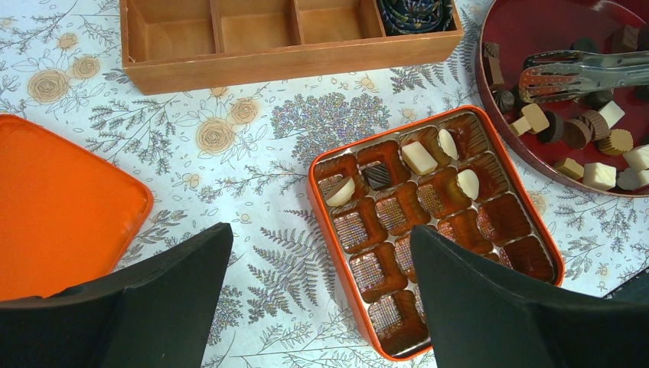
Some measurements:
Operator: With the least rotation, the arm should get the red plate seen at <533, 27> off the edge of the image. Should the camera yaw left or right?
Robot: left
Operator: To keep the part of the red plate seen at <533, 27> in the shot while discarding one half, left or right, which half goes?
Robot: left
